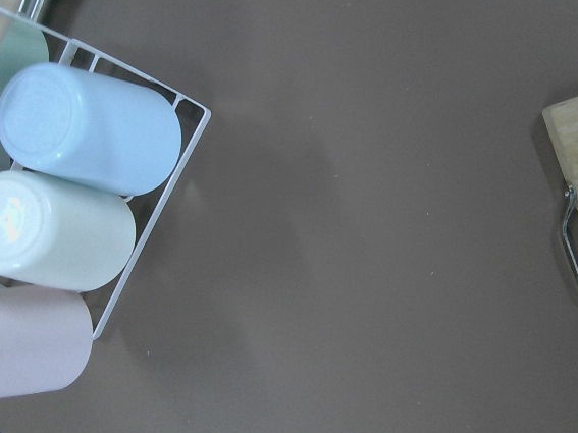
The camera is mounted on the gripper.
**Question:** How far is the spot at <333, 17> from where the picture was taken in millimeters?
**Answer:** around 377 millimetres

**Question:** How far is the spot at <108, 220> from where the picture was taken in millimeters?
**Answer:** around 299 millimetres

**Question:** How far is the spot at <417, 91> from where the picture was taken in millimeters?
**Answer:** around 374 millimetres

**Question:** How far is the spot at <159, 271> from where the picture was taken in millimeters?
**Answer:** around 410 millimetres

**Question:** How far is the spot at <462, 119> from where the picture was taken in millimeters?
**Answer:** around 372 millimetres

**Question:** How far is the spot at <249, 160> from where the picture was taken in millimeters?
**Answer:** around 394 millimetres

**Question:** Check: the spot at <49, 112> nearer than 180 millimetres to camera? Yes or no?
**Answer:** no

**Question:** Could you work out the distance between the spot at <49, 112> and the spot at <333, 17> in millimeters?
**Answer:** around 233 millimetres

